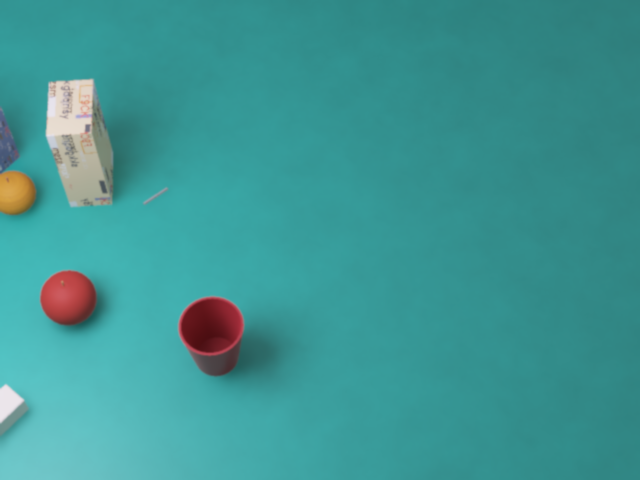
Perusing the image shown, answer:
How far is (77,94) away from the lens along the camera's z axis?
1.553 m

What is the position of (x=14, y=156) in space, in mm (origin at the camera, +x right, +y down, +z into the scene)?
(-435, -119, 1698)

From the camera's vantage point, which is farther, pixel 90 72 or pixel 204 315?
pixel 90 72

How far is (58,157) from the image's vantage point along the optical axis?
1.563 meters

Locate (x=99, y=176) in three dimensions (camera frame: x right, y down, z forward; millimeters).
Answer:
(-297, -86, 1607)

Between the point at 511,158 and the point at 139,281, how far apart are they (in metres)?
0.554

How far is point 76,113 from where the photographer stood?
1.537 metres

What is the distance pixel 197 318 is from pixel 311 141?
0.351 metres

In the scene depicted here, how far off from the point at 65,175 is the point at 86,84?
128 mm

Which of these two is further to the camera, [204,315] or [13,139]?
[13,139]

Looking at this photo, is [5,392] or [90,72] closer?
[5,392]

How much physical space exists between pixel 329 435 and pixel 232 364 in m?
0.153

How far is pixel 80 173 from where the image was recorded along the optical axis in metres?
1.598

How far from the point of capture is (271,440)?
1491 mm

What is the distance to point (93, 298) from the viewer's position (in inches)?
60.88

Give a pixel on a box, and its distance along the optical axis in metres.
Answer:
(80, 142), 1.538 metres

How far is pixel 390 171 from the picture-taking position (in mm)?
1696

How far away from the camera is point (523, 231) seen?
164.4 centimetres
